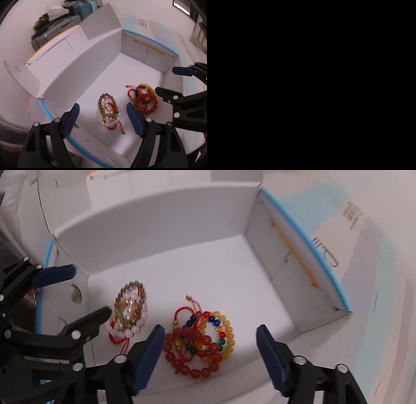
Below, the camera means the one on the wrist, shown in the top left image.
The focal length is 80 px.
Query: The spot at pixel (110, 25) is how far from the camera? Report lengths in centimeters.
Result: ~25.6 centimetres.
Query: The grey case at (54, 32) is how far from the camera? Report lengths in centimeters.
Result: ~36.4 centimetres.
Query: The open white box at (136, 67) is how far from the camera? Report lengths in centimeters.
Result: ~28.8 centimetres.
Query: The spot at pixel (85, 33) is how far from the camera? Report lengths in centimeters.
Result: ~37.3 centimetres.
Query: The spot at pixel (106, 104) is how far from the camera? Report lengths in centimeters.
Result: ~21.6 centimetres.
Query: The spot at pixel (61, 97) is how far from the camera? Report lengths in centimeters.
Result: ~17.5 centimetres.
